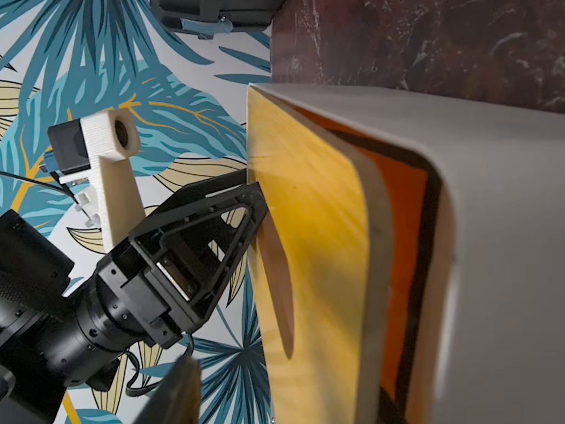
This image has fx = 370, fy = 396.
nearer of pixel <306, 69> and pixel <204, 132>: pixel <306, 69>
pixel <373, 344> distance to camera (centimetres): 7.1
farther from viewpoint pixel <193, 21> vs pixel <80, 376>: pixel <193, 21>
